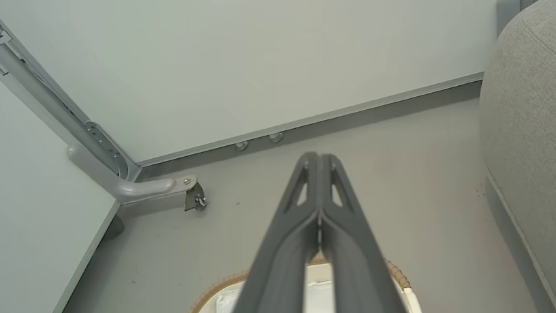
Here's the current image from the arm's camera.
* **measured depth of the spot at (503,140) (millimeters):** 336
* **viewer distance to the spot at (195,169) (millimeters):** 893
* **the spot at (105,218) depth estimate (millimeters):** 741
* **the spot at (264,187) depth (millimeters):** 738
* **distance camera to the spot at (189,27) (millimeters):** 620
